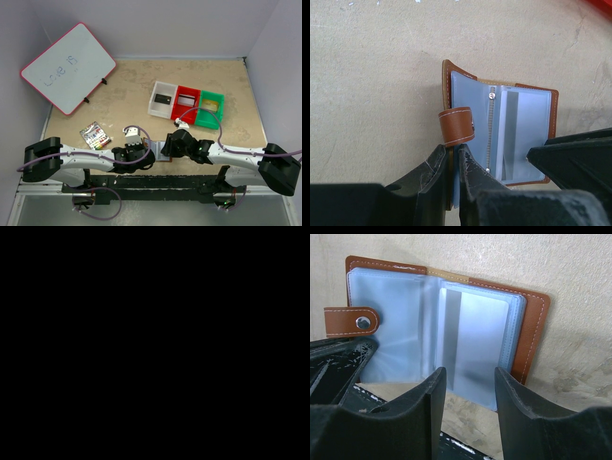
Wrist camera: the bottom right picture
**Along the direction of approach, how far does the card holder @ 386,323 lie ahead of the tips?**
That'd be 1.4 inches.

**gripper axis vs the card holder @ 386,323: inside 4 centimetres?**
no

